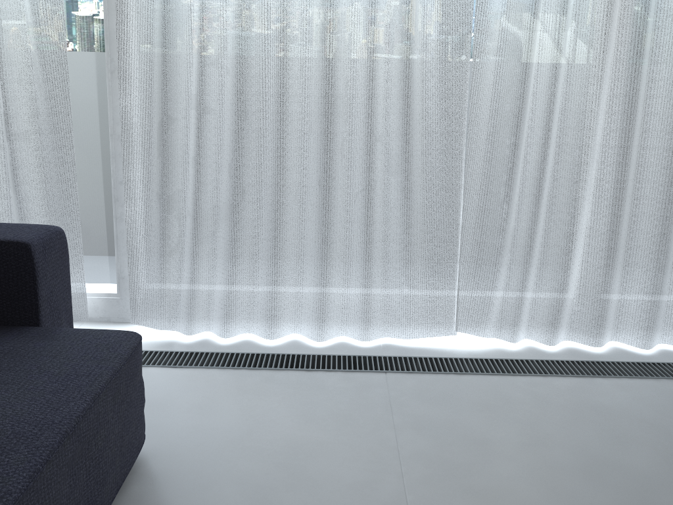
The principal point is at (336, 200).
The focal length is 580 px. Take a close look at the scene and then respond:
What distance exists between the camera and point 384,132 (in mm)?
1902

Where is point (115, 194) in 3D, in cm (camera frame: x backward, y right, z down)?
(-205, -78, -2)

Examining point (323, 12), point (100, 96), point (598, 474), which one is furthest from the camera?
point (100, 96)

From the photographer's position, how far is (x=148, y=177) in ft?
6.31

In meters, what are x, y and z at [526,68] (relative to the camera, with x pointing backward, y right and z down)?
(-1.78, 0.58, -0.41)

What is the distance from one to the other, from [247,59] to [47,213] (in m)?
0.88

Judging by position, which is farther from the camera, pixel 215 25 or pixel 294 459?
pixel 215 25

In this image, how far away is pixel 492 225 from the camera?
6.30ft

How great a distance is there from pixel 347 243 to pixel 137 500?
1003mm

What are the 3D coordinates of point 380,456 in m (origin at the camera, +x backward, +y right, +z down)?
(-1.38, 0.11, 0.61)

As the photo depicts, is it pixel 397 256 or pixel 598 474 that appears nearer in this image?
pixel 598 474

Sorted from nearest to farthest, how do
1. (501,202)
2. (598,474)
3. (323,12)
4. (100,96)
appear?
(598,474), (323,12), (501,202), (100,96)

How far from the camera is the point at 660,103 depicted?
1868 mm

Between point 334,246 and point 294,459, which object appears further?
point 334,246

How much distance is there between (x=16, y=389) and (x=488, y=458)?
103 centimetres

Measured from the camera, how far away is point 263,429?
1479mm

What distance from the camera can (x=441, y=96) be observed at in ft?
6.08

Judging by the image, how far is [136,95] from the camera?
6.12ft

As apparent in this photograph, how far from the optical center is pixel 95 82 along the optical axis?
200cm

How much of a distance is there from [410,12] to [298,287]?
0.97 metres

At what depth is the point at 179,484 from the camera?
1.27 m

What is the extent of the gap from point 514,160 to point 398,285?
1.83 feet

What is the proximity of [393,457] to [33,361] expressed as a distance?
823 millimetres
